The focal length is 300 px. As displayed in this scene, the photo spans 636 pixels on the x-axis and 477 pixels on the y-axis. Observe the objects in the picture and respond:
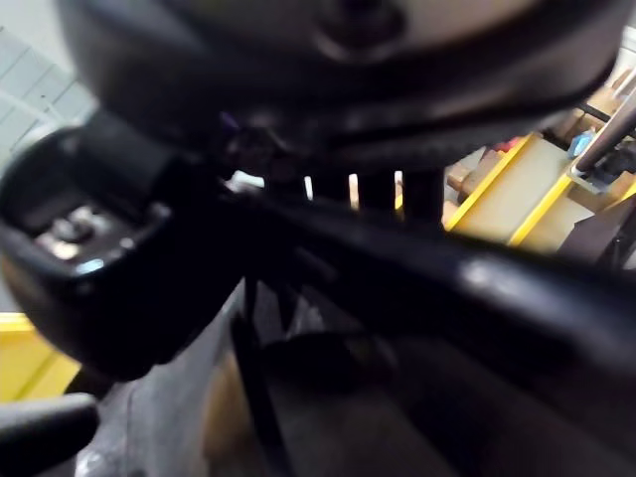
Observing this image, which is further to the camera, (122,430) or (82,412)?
(122,430)

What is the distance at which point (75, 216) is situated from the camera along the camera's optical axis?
0.05 meters

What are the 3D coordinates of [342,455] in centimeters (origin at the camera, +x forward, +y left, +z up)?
(5.3, -0.3, -3.7)

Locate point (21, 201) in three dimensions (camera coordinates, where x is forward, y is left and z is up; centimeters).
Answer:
(4.7, 4.8, 0.7)

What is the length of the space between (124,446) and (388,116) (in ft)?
0.33

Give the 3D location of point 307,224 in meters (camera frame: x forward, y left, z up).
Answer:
(0.057, 0.003, 0.004)

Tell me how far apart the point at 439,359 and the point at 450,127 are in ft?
0.14

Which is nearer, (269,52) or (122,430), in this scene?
(269,52)

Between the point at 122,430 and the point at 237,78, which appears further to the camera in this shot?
the point at 122,430

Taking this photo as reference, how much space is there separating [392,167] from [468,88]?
0.02m

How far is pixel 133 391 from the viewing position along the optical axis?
7.9 centimetres

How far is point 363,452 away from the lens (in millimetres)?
53

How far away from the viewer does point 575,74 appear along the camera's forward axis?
48 millimetres

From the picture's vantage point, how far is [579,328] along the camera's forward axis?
4.2 cm

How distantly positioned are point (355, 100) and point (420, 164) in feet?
0.07

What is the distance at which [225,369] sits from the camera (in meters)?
0.06

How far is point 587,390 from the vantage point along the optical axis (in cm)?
4.2

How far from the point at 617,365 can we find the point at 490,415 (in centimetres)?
1.9

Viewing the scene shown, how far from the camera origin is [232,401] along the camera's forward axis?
0.200ft

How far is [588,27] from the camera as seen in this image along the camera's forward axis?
0.04 m

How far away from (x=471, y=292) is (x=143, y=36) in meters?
0.06
